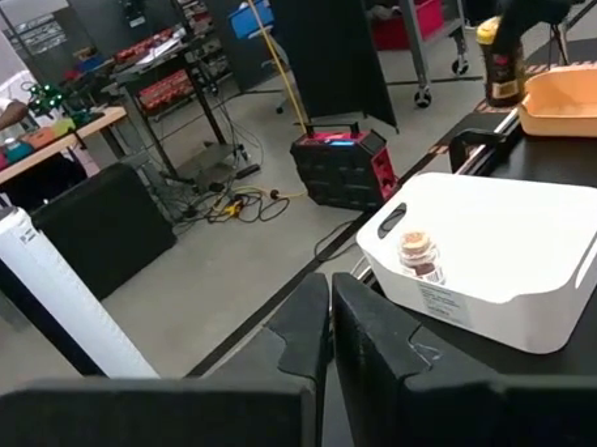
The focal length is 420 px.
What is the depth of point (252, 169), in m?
3.178
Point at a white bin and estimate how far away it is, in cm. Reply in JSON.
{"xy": [517, 230], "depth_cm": 42.2}
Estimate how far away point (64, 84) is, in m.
2.708
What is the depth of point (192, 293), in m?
2.186
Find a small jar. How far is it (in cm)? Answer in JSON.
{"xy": [419, 250], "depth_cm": 41.6}
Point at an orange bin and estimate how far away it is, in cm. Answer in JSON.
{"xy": [584, 101], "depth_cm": 61.6}
